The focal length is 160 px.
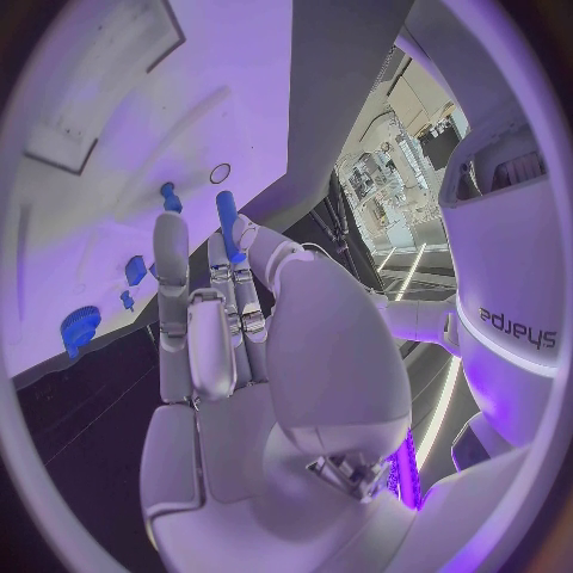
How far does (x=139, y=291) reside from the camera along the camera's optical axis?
0.625 feet

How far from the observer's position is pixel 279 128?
0.13 meters

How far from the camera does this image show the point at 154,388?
0.61 meters

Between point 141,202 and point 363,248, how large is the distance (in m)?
1.69

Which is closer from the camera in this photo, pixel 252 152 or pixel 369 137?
pixel 252 152

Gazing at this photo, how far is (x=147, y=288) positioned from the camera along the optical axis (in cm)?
20.4

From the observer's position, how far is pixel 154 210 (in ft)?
0.35

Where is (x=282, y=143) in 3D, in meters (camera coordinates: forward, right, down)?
(0.158, 0.002, -0.131)

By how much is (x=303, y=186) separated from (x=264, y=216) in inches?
4.11

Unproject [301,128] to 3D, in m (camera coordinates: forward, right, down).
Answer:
(0.151, 0.024, -0.145)

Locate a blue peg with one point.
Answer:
(228, 222)

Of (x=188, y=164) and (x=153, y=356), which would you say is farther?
(x=153, y=356)

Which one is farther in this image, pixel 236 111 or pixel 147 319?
pixel 147 319

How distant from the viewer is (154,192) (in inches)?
3.65

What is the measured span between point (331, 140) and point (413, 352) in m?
4.16

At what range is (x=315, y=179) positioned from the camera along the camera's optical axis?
339 mm

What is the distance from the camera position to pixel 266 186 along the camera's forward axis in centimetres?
22.7

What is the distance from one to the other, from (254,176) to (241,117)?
8.4cm
